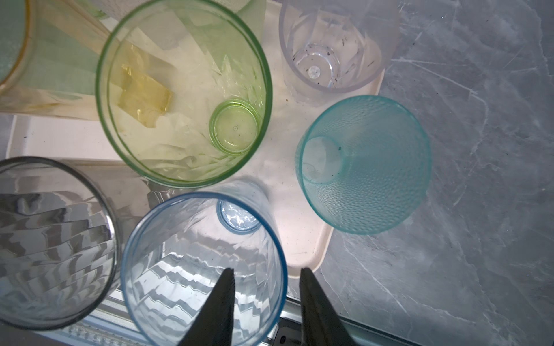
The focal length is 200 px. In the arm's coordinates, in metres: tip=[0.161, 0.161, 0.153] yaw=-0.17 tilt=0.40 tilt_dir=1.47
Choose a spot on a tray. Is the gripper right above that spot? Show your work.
Tray: pixel (43, 136)
Going straight down, the gripper lands at: (272, 203)
Gap right in the picture ≈ -0.271 m
Gap up in the picture ≈ 0.076 m
Picture right, in the arm's axes = (cos(yaw), sin(yaw)) = (cos(-0.17), sin(-0.17)) = (0.986, -0.169)
Picture up, in the arm's axes = (-sin(yaw), cos(yaw)) = (0.169, 0.986)
Move = gap right × picture right + gap up × picture up = -0.271 × (0.986, -0.169) + 0.076 × (0.169, 0.986) = (-0.254, 0.121) m
New position = tip + move = (0.161, 0.161) + (-0.254, 0.121) = (-0.093, 0.282) m
Length of the move = √((-0.254)² + 0.121²) = 0.281 m
Lined up (within 0.02 m)? 0.281 ≥ 0.02, so no
